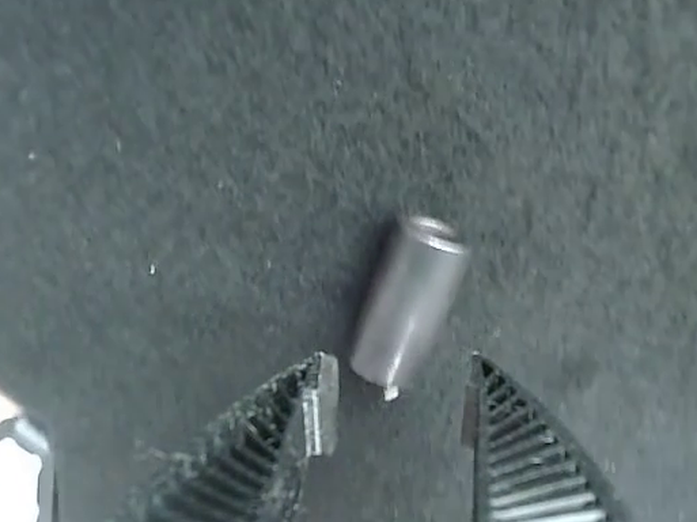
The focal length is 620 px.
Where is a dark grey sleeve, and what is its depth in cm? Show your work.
Position in the image: (406, 302)
Opposite edges: (372, 384), (442, 223)
Size in pixels = √((442 - 372)² + (384 - 223)²) = 176 px
Actual size ≈ 4.1 cm
Depth = focal length · actual size / size in pixels = 620 · 4.1 / 176 = 14.4 cm
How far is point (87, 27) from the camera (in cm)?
12.7
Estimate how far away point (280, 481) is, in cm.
10.0
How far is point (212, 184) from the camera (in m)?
0.137
